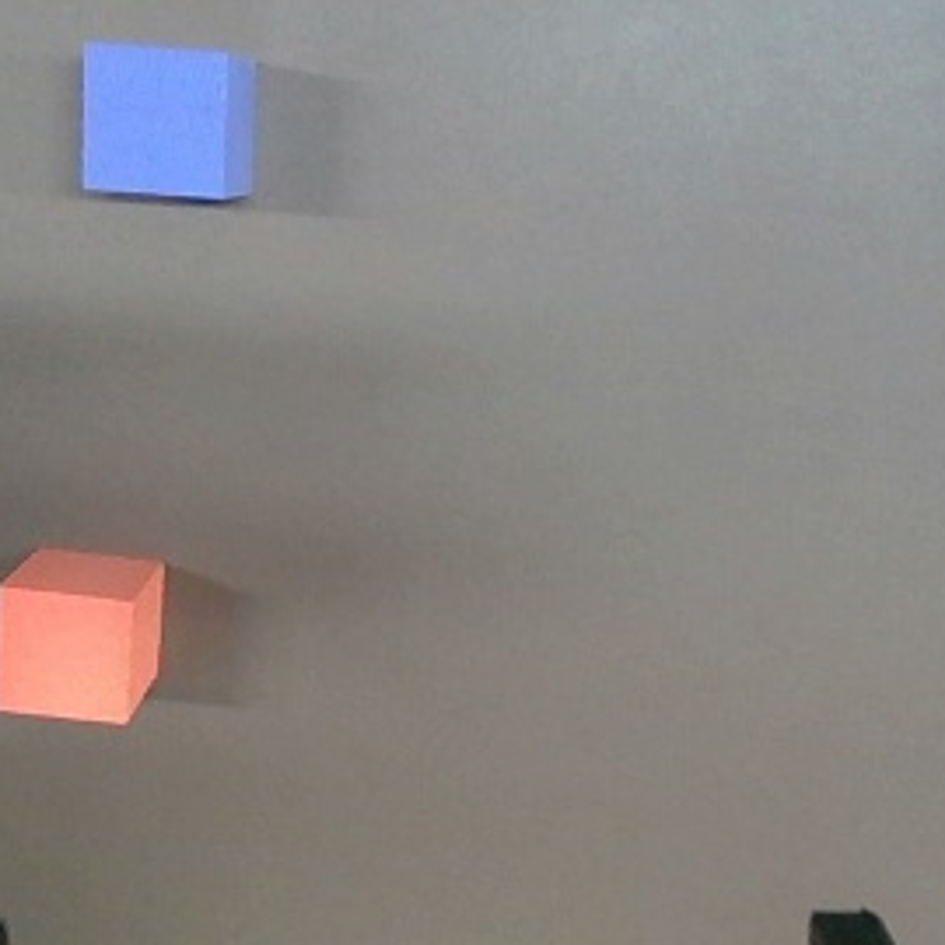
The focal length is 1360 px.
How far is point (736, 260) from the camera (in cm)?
62.5
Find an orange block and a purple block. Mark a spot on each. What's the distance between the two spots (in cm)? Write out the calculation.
Orange block: at (78, 638), depth ≈ 61.3 cm
Purple block: at (169, 124), depth ≈ 56.0 cm
Gap in the image plane ≈ 22.7 cm
Depth gap = 61.3 − 56.0 = 5.3 cm
Distance = √(gap in the image plane² + depth gap²) = √(22.7² + 5.3²) = 23.3 cm
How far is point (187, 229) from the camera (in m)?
0.629
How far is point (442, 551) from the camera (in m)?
0.662
